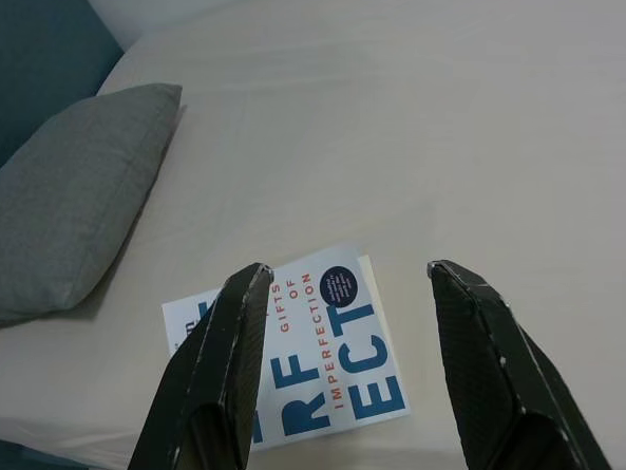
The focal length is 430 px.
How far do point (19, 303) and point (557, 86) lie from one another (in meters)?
0.672

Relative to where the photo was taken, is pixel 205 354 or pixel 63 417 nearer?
pixel 205 354

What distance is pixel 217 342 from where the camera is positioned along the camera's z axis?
7.6cm

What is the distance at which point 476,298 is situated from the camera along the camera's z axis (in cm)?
8.4

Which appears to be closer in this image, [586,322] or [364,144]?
[586,322]

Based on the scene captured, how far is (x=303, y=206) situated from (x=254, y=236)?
65 millimetres

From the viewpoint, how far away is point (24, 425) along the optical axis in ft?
1.604

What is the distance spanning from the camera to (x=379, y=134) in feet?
1.721

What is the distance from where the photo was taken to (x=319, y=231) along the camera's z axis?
0.460m

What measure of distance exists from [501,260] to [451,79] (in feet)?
0.934

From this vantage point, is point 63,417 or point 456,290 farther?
point 63,417

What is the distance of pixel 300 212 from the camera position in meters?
0.487

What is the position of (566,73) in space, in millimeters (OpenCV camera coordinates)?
(308, -197, 507)

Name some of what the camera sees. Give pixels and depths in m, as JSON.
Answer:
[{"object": "book", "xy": [296, 343], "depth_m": 0.366}]

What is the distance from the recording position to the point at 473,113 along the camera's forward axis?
1.654ft

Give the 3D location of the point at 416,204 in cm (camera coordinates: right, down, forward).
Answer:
(10.8, -3.2, 44.5)

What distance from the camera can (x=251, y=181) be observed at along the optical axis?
547 mm

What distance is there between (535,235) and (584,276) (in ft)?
0.178
